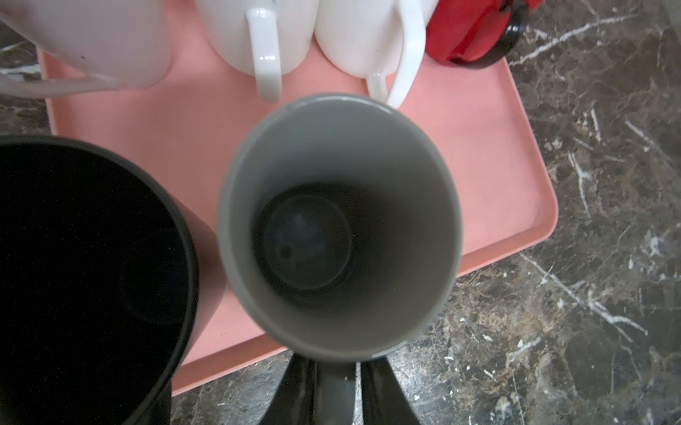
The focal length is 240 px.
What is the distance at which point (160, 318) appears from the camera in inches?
5.91

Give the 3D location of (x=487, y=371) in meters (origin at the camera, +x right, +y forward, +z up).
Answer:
(0.129, 0.205, -0.128)

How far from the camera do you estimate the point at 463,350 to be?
20.2cm

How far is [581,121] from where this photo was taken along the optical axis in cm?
27.8

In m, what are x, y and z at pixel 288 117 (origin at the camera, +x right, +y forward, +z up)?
(-0.015, 0.075, 0.028)

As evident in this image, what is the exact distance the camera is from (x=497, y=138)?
0.789ft

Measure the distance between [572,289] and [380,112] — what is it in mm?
292

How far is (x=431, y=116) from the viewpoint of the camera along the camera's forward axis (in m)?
0.227

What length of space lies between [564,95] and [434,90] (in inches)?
7.02

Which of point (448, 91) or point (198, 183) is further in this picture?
point (448, 91)

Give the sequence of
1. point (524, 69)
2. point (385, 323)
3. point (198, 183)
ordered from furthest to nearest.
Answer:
point (524, 69)
point (198, 183)
point (385, 323)

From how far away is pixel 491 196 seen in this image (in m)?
0.229

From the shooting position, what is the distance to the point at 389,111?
0.079 m

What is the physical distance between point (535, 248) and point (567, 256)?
4.1cm

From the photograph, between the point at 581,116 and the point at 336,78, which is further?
the point at 581,116

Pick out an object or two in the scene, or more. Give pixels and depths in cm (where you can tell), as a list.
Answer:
- pink tray (497, 184): 23.2 cm
- black mug (73, 258): 11.9 cm
- grey mug (339, 227)

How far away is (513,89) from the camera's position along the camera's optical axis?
0.241 meters

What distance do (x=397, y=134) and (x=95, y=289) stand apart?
17.8cm
